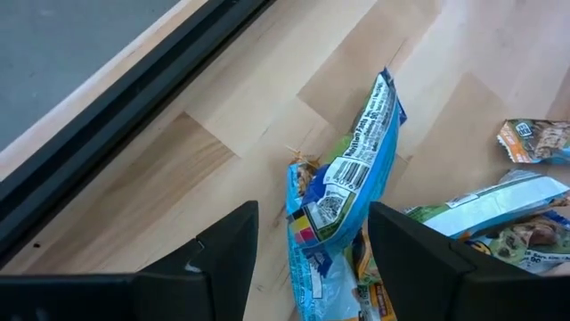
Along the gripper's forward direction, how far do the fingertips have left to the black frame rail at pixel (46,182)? ~26 mm.
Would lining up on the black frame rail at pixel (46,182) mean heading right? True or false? False.
